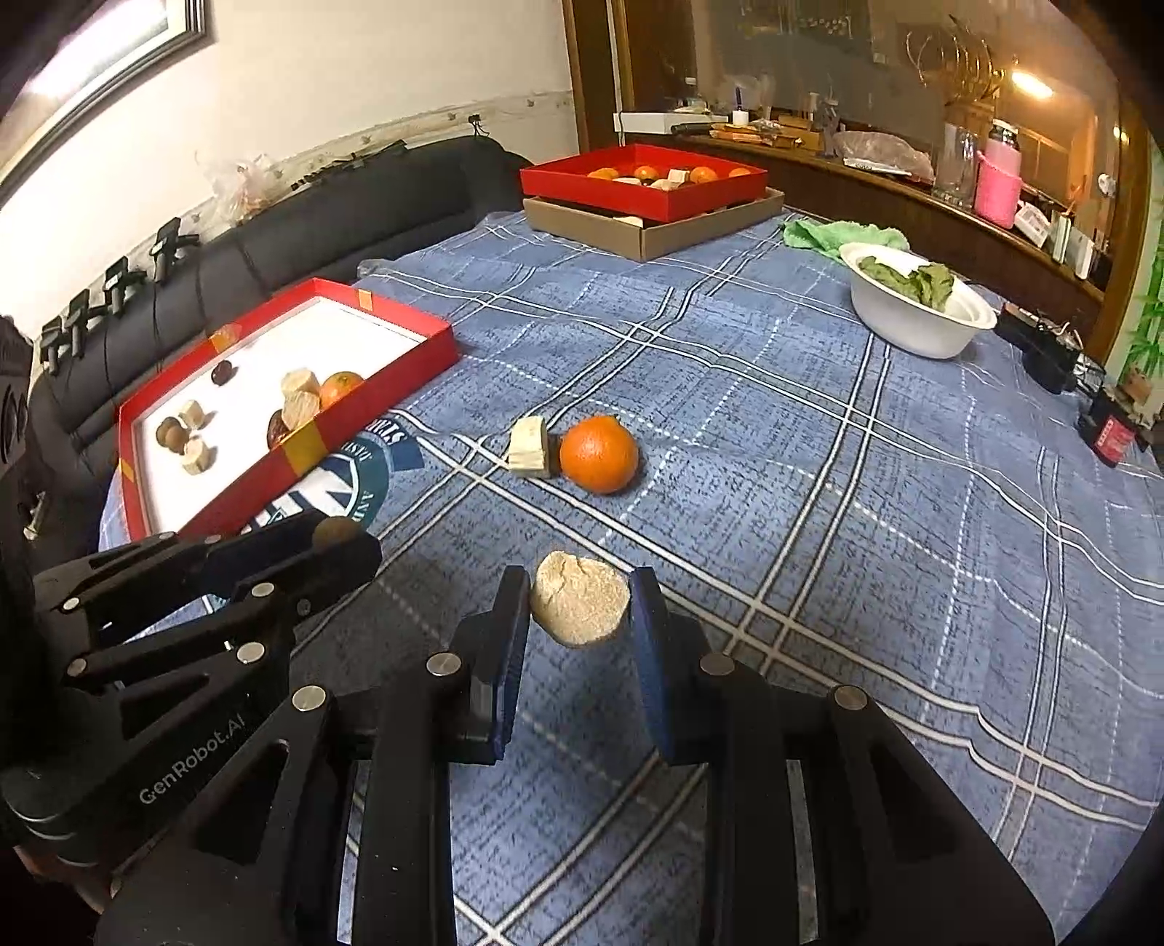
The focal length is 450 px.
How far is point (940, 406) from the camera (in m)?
0.226
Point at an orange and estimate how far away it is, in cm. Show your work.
Position in the image: (600, 451)
Endpoints: (572, 427), (626, 485)
Apparent size = sqrt((626 - 572)^2 + (485 - 427)^2) = 79 px
Actual size ≈ 3.5 cm
Distance from the camera = focal length * actual size / apparent size = 450 * 3.5 / 79 = 19.9 cm
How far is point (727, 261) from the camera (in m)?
0.393
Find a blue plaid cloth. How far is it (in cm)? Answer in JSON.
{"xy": [887, 520], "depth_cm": 17.7}
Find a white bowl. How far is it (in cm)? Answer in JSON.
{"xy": [931, 333], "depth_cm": 24.2}
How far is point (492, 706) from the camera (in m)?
0.069
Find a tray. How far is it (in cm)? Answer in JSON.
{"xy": [564, 179], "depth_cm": 44.2}
